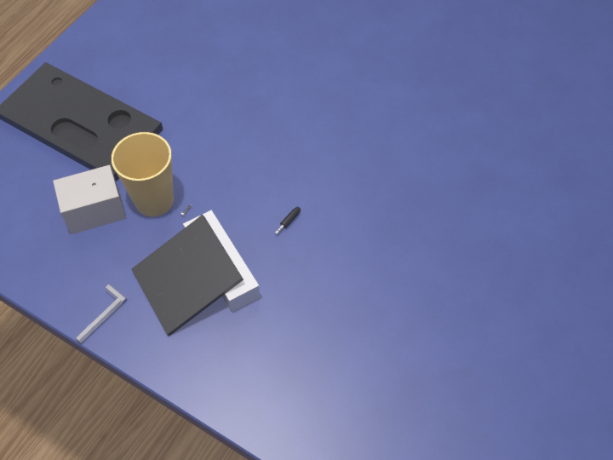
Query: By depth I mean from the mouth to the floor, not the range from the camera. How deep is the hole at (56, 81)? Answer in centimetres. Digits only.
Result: 0.4
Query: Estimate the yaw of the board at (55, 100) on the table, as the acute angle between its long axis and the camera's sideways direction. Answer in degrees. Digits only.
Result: 32
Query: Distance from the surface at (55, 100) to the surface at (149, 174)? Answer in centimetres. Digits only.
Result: 18.0
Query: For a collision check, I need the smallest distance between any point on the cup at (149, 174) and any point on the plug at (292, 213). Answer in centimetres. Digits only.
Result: 13.0
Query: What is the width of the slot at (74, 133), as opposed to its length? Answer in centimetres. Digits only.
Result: 3.0
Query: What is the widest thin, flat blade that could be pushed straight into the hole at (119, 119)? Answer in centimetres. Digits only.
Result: 3.0
